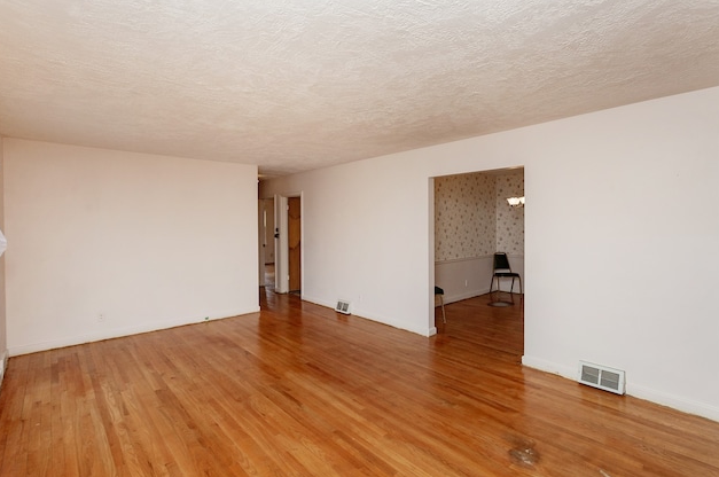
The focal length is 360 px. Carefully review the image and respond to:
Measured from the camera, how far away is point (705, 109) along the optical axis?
267 centimetres

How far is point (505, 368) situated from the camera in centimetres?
363

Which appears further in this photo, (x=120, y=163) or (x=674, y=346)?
(x=120, y=163)

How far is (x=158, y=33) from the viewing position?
72.1 inches

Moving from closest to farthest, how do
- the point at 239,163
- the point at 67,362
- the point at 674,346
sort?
the point at 674,346
the point at 67,362
the point at 239,163

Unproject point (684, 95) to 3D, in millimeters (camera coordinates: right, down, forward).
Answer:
(2470, -1087, 2750)

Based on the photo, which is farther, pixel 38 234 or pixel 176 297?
pixel 176 297

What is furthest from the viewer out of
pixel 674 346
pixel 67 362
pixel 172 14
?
pixel 67 362

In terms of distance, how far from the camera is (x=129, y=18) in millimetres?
1692

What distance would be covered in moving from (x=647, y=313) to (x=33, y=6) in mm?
4358

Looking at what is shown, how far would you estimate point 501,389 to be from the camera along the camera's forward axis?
3.17 meters

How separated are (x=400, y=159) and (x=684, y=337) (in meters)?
3.44

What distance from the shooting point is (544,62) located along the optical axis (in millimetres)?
2201

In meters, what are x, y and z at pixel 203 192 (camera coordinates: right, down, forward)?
(-2.34, -0.69, 5.40)

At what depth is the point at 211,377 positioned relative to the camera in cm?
344

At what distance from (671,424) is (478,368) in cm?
147

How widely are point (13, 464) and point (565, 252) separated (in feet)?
14.6

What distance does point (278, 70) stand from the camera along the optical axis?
227 cm

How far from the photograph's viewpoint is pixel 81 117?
3.24 m

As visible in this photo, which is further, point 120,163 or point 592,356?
point 120,163

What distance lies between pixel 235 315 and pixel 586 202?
4.97m

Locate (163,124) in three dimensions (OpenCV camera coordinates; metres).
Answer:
(-1.88, -1.10, 3.46)

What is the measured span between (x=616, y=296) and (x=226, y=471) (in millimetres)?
3291
